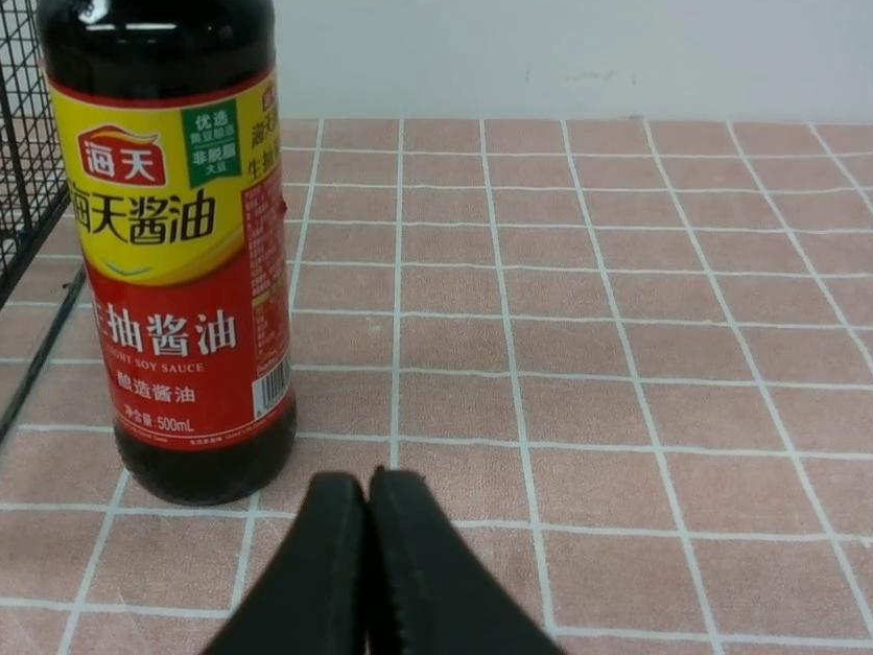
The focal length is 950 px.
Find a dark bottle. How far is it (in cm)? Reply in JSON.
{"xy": [156, 8], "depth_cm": 23.6}
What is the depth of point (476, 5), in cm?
56.3
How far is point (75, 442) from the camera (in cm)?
36.9
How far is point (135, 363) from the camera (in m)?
0.30
